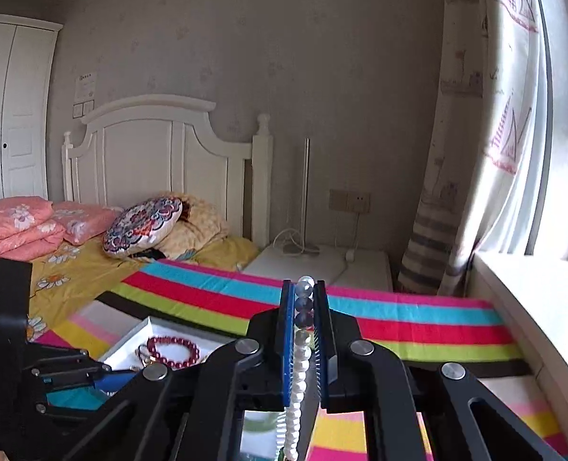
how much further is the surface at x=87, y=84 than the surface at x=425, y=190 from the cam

0.60 metres

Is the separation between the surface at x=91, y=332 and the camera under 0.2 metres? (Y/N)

N

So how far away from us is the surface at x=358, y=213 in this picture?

1.23 metres

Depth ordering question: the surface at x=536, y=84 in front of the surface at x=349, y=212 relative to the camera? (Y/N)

Y

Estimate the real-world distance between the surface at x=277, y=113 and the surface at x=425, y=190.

0.71 metres

